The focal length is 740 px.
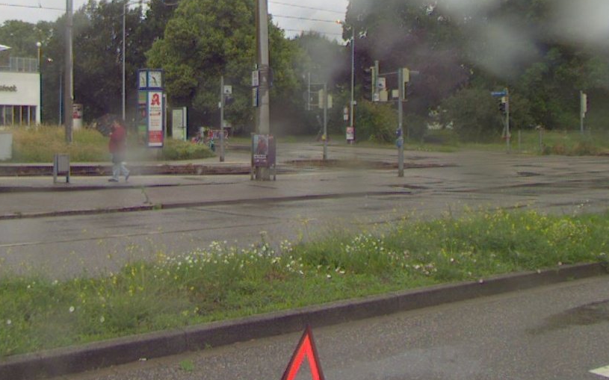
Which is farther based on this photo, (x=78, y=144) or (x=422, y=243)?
(x=78, y=144)

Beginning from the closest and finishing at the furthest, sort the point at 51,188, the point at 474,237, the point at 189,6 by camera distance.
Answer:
the point at 474,237
the point at 51,188
the point at 189,6

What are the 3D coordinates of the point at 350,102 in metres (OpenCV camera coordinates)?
(3.28, -6.30, 56.08)

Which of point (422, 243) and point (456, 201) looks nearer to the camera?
point (422, 243)

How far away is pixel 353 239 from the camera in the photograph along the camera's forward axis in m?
7.23

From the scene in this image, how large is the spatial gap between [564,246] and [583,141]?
144 feet

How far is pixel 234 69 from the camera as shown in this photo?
65213 millimetres

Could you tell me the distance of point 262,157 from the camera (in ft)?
68.6

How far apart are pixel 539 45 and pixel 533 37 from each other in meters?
0.93

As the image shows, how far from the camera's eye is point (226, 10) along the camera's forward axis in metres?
67.4

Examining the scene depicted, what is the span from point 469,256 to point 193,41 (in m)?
59.7

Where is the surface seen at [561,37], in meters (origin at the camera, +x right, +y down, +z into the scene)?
(20.76, -12.27, 65.07)

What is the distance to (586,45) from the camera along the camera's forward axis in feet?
209

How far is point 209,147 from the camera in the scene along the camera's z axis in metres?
34.6

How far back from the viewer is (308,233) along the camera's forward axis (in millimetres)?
7844

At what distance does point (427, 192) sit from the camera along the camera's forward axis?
831cm

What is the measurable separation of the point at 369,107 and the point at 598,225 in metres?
48.4

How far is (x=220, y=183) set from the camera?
18.6 m

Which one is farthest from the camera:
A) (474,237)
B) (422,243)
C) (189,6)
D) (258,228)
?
(189,6)

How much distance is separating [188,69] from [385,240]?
5853cm

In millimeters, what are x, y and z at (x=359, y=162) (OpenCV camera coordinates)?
(2017, -1038, 29143)

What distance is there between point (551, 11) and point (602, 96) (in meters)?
7.92

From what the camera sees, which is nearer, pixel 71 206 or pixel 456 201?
pixel 456 201
